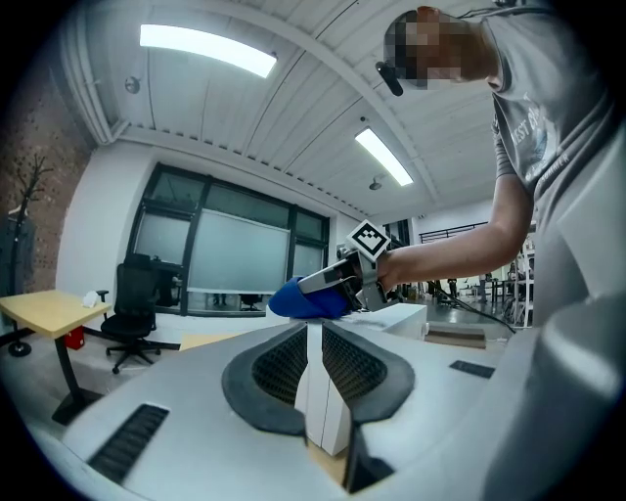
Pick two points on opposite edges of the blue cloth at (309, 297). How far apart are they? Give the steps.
Actual size: about 13.9 cm
Edges: (271, 297), (343, 297)
Apparent size = 343 - 271 = 72 px
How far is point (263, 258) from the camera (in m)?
2.65
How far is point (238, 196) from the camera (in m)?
2.52
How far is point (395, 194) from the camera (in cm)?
292.9
